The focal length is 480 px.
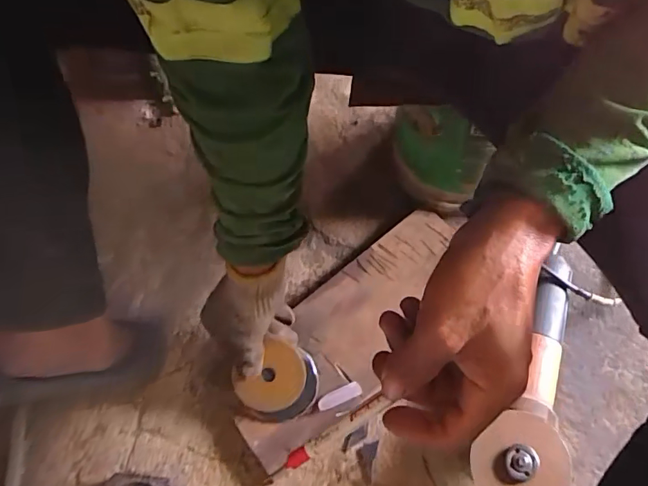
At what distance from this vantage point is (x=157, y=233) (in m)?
0.695

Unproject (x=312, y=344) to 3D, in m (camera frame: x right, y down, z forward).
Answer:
(-0.010, 0.119, 0.572)

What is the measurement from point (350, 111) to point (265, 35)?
0.446 m

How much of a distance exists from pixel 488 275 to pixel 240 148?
0.232 metres

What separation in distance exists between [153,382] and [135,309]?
102 mm

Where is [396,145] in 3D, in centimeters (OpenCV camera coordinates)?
(10.3, -13.6, 66.5)

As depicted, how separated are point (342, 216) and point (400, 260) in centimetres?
10.7

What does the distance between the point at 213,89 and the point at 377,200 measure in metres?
0.359

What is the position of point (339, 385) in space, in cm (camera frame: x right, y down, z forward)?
(1.9, 15.7, 53.8)

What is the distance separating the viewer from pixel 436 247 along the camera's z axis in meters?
0.606

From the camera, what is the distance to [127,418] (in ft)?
1.870

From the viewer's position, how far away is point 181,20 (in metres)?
0.294

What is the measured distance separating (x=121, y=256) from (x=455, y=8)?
1.756ft

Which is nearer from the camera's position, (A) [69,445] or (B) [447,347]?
(B) [447,347]

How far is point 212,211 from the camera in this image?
0.703 metres

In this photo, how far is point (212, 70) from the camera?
0.329 m

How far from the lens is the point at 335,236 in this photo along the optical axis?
0.649 m

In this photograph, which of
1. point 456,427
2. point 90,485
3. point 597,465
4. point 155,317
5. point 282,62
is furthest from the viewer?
point 155,317

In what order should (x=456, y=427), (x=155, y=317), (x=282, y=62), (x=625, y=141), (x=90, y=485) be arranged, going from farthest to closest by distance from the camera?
(x=155, y=317) > (x=90, y=485) > (x=282, y=62) > (x=456, y=427) > (x=625, y=141)

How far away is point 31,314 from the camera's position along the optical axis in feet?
1.521

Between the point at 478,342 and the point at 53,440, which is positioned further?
the point at 53,440

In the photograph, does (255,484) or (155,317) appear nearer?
(255,484)

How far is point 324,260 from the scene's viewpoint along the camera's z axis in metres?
0.638
